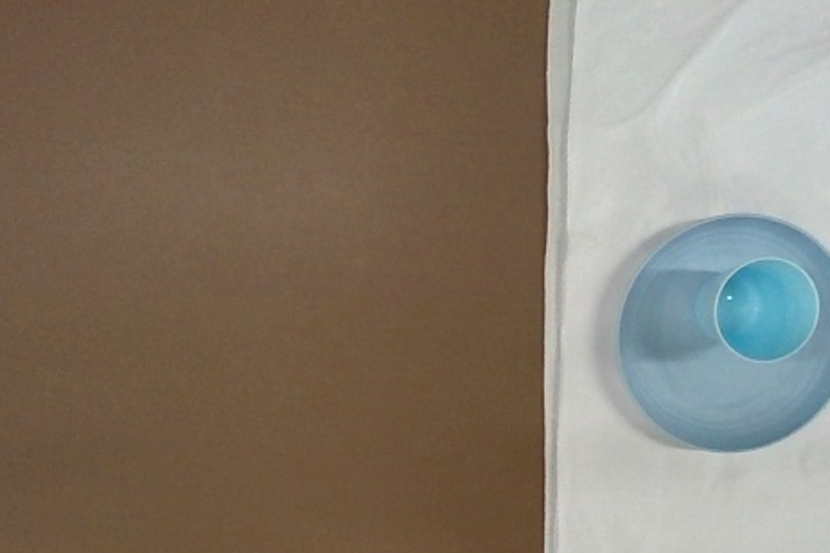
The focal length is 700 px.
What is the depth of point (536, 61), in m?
0.559
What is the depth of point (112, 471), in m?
0.611
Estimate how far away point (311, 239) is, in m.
0.581
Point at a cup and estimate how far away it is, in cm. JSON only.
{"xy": [768, 309], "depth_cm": 55.9}
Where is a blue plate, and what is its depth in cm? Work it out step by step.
Pixel: (687, 390)
Edge pixels: (736, 216), (736, 451)
Size in the image = 451 − 216 = 235 px
Physical size ≈ 20.0 cm
Distance = focal length × physical size ÷ size in the image = 700 × 20.0 ÷ 235 = 59.6 cm
